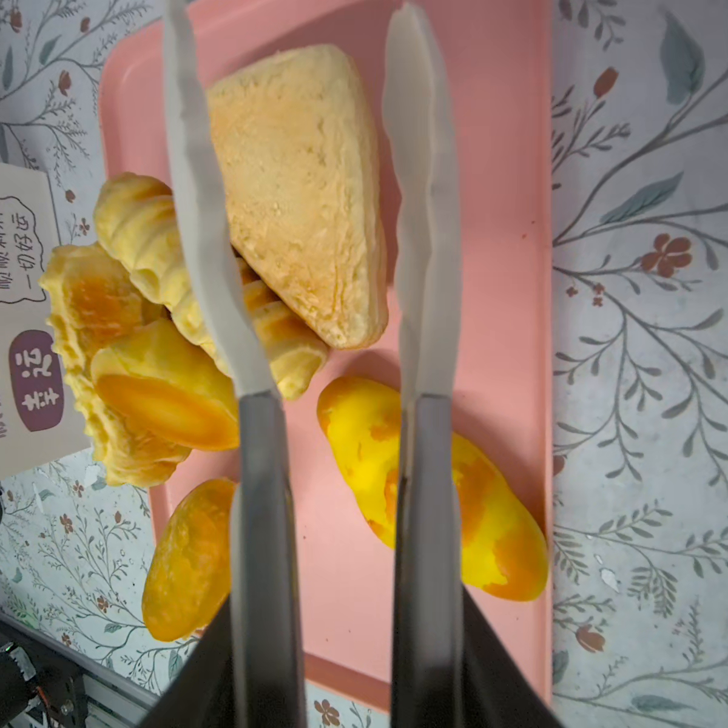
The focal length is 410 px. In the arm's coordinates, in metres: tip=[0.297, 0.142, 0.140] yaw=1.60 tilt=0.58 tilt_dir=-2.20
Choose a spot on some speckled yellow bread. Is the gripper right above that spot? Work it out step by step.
Speckled yellow bread: pixel (295, 142)
Going straight down, the gripper lands at: (345, 586)
Gap right in the image ≈ -0.058 m
Gap up in the image ≈ 0.122 m
Image right, in the arm's axes = (cos(yaw), sin(yaw)) = (cos(1.60), sin(1.60)) = (-0.029, 1.000)
Image up, in the arm's axes = (-sin(yaw), cos(yaw)) = (-1.000, -0.029)
Move = gap right × image right + gap up × image up = -0.058 × (-0.029, 1.000) + 0.122 × (-1.000, -0.029) = (-0.120, -0.062) m
New position = tip + move = (0.297, 0.142) + (-0.120, -0.062) = (0.177, 0.080) m
Length of the move = √((-0.120)² + (-0.062)²) = 0.135 m
Lined up (within 0.02 m)? 0.135 ≥ 0.02, so no
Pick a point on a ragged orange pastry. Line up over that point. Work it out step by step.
Ragged orange pastry: pixel (101, 309)
Going straight down, the gripper lands at: (345, 586)
Gap right in the image ≈ -0.198 m
Gap up in the image ≈ 0.057 m
Image right, in the arm's axes = (cos(yaw), sin(yaw)) = (cos(1.60), sin(1.60)) = (-0.029, 1.000)
Image up, in the arm's axes = (-sin(yaw), cos(yaw)) = (-1.000, -0.029)
Move = gap right × image right + gap up × image up = -0.198 × (-0.029, 1.000) + 0.057 × (-1.000, -0.029) = (-0.051, -0.200) m
New position = tip + move = (0.297, 0.142) + (-0.051, -0.200) = (0.246, -0.058) m
Length of the move = √((-0.051)² + (-0.200)²) = 0.206 m
Lined up already (within 0.02 m)? 0.206 ≥ 0.02, so no
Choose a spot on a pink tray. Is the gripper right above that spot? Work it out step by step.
Pink tray: pixel (494, 36)
Going straight down, the gripper lands at: (345, 586)
Gap right in the image ≈ 0.011 m
Gap up in the image ≈ 0.165 m
Image right, in the arm's axes = (cos(yaw), sin(yaw)) = (cos(1.60), sin(1.60)) = (-0.029, 1.000)
Image up, in the arm's axes = (-sin(yaw), cos(yaw)) = (-1.000, -0.029)
Move = gap right × image right + gap up × image up = 0.011 × (-0.029, 1.000) + 0.165 × (-1.000, -0.029) = (-0.165, 0.006) m
New position = tip + move = (0.297, 0.142) + (-0.165, 0.006) = (0.132, 0.148) m
Length of the move = √((-0.165)² + 0.006²) = 0.165 m
Lined up (within 0.02 m)? 0.165 ≥ 0.02, so no
